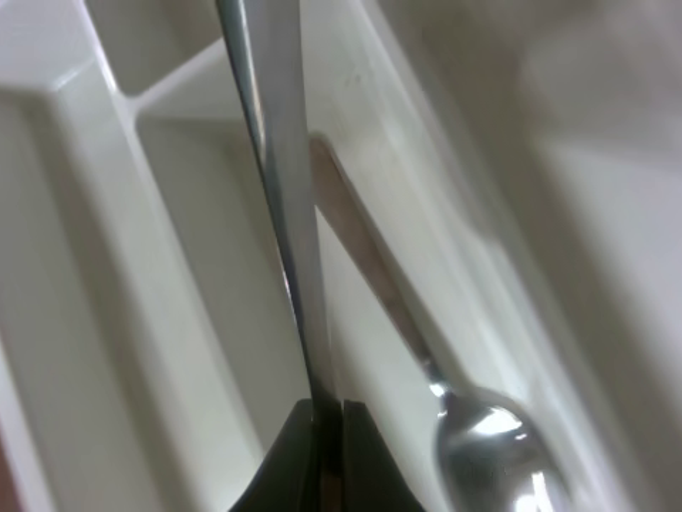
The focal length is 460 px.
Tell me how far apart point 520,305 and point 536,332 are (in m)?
0.012

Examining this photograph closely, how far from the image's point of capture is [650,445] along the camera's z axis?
0.170 meters

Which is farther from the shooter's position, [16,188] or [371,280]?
[16,188]

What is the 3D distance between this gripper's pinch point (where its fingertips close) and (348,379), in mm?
108

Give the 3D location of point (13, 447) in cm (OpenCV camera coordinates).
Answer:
(-14.2, 8.3, 19.4)

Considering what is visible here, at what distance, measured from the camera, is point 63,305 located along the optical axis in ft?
0.745

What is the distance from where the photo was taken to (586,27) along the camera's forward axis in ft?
0.583

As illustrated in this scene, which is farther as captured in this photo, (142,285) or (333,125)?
(142,285)

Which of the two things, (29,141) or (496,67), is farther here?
(29,141)

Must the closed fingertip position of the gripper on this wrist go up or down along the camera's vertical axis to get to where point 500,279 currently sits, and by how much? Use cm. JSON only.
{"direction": "up", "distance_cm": 2.5}

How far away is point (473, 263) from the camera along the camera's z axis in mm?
187

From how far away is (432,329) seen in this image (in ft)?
0.633

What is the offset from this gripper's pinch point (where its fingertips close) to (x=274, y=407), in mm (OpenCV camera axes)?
(-23, 25, 86)

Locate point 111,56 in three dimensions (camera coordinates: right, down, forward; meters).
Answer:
(-0.095, -0.083, 0.186)

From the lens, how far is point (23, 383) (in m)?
0.199

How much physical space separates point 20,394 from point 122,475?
0.061 metres

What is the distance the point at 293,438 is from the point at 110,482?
18.7cm

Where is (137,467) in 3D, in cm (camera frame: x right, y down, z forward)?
(-10.1, 10.4, 22.4)

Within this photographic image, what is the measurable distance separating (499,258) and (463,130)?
0.175 ft

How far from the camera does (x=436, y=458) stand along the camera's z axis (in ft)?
0.627

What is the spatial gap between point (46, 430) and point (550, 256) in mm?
225

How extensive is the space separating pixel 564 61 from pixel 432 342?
12.2 centimetres

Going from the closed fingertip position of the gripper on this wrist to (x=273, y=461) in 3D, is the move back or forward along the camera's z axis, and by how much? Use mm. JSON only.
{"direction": "back", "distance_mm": 28}

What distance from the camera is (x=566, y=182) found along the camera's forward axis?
0.179 metres

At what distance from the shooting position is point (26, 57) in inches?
8.81
